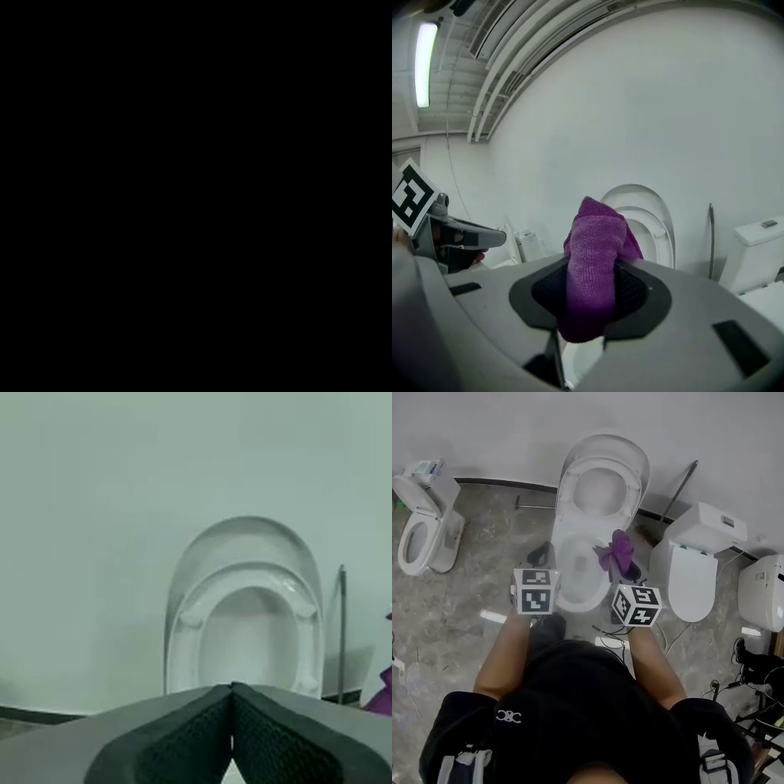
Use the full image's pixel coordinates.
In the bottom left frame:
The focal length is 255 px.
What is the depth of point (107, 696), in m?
0.986
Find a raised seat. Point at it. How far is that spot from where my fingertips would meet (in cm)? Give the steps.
Where the fingertips would meet: at (242, 675), depth ≈ 11.0 cm
Raised seat: at (247, 617), depth ≈ 60.2 cm
Ahead = object depth − fingertip depth = 60.2 − 11.0 = 49.2 cm
Right of the fingertips ≈ 4.6 cm
Down from the fingertips ≈ 8.9 cm
Total distance = √(ahead² + right² + down²) = √(49.2² + 4.6² + 8.9²) = 50.2 cm
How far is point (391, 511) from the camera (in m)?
0.940
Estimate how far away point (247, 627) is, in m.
0.607
